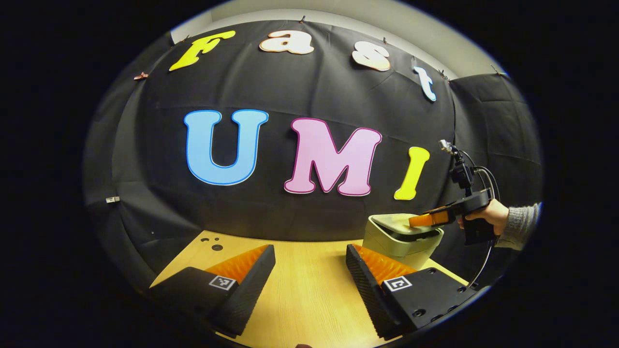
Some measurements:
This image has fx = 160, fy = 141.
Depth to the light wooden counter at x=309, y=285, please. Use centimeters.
Roughly 42.0 cm.
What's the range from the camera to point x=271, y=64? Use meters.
It's 0.431 m away.
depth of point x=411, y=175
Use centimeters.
Around 65.2 cm.
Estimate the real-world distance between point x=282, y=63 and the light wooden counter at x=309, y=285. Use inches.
roughly 37.1 in
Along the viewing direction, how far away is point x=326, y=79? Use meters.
Around 0.480 m.
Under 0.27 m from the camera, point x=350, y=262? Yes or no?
yes
